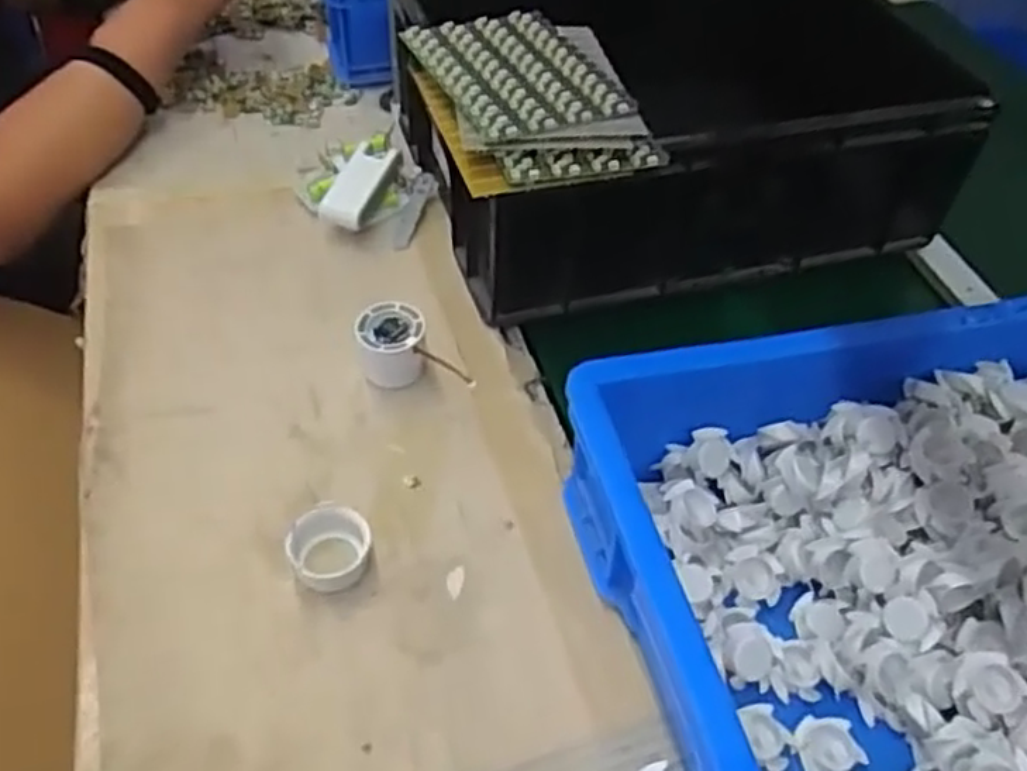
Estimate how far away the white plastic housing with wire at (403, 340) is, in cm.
74.4
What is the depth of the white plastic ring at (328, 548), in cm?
62.7
